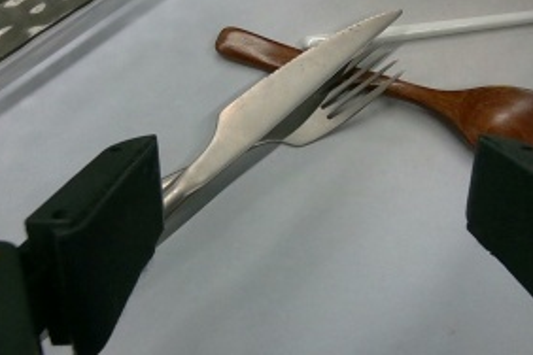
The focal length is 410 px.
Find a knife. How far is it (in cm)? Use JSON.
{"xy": [267, 102], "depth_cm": 17.9}
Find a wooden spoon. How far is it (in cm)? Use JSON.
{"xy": [518, 114], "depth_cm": 18.0}
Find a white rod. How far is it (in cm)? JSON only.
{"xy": [401, 33], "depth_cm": 21.1}
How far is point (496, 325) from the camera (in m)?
0.164
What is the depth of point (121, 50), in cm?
20.5
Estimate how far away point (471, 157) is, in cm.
18.9
